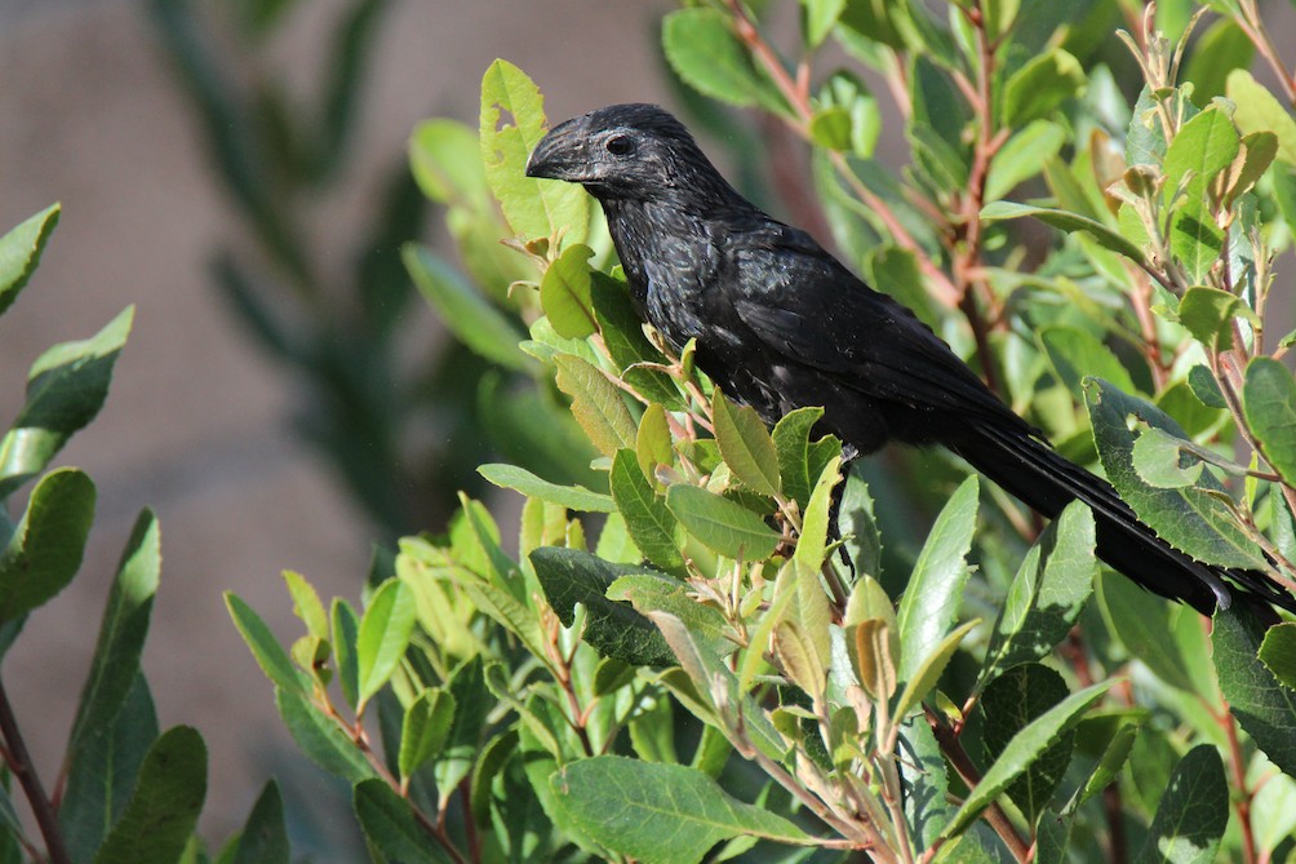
Query: Find the depth of the serrated leaf at (119, 633).
Result: Roughly 73.7 centimetres from the viewpoint.
Query: Does the point at (688, 260) sit beyond the 100 centimetres mark from the camera?
Result: no
Query: What is the distance between the serrated leaf at (119, 633) and the black bird at (830, 340), measured point to point?
Result: approx 27.1 centimetres
Query: Quick one: depth of the black bird at (830, 340)?
Result: 87.0 centimetres from the camera.
Query: The point at (776, 333) is how far from the camera?
Result: It's about 86.7 centimetres away.
Query: Compute the depth of the point at (776, 340) in camera coordinates.
Result: Depth: 86.9 centimetres.
Query: Is the gap between the camera and the point at (638, 129) smaller than 70 centimetres?
Result: no
